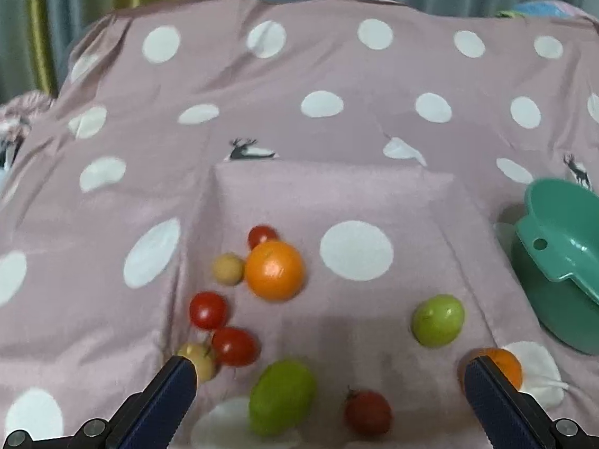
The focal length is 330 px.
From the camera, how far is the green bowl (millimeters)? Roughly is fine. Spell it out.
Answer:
three hundred five millimetres
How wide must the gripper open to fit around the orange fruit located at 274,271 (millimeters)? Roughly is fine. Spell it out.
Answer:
forty-six millimetres
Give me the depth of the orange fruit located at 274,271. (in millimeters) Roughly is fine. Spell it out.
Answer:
two hundred thirty-four millimetres
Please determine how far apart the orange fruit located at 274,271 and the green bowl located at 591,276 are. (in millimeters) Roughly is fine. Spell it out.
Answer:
three hundred sixty-six millimetres
